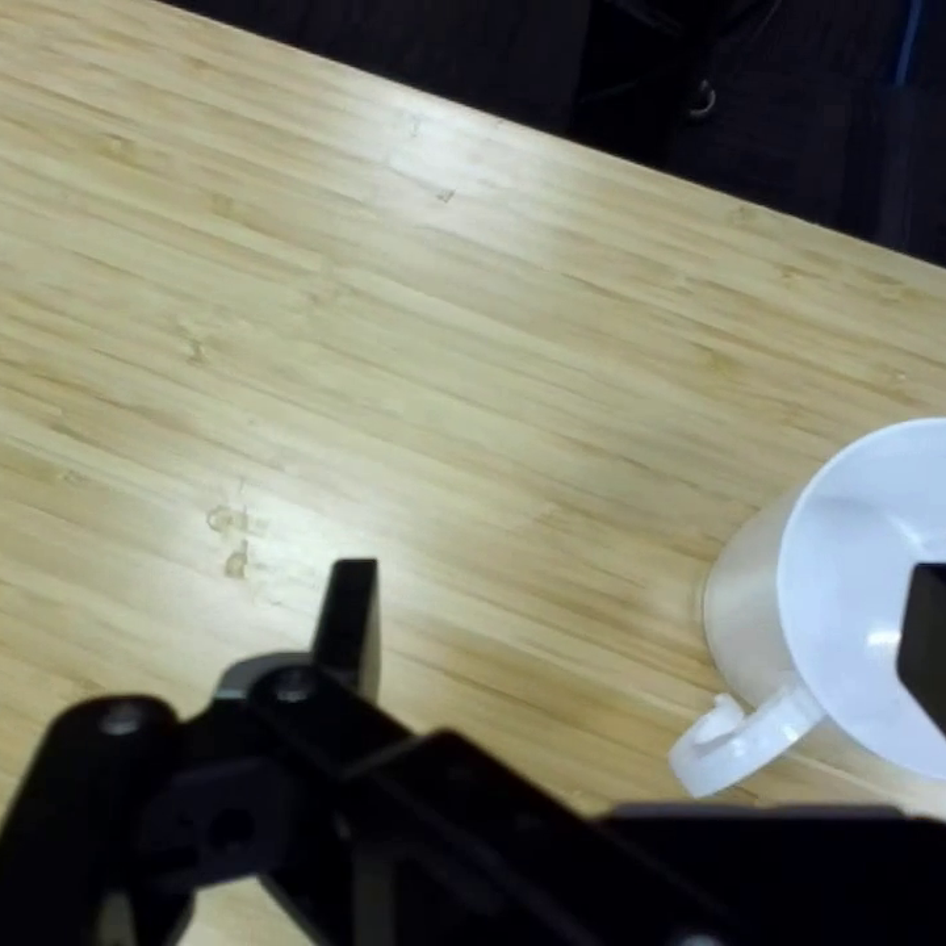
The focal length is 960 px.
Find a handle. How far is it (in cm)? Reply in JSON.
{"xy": [732, 740], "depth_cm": 19.8}
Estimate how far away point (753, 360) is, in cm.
28.8
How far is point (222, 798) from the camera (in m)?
0.112
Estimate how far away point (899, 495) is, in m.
0.211
